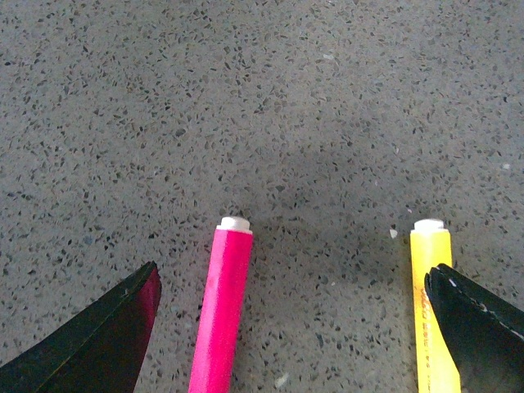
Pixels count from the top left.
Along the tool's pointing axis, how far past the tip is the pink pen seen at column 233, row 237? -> 2.8 cm.
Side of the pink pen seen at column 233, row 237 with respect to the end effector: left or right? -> Left.
